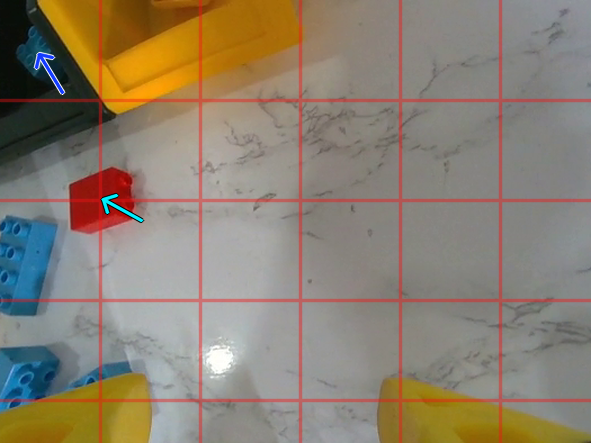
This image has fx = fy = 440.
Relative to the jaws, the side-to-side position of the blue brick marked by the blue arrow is 162 millimeters left.
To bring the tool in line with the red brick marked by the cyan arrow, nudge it left.
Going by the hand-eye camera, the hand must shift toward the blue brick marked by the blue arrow up.
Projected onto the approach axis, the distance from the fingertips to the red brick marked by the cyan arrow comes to 181 millimeters.
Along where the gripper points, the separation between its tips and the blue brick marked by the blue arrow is 266 millimeters.
